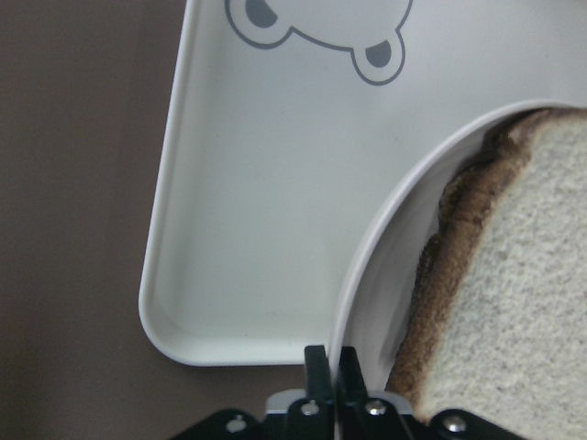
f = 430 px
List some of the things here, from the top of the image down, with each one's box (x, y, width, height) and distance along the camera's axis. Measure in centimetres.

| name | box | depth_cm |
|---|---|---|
| white tray | [139, 0, 448, 366] | 22.0 |
| bread slice | [387, 109, 200, 331] | 15.7 |

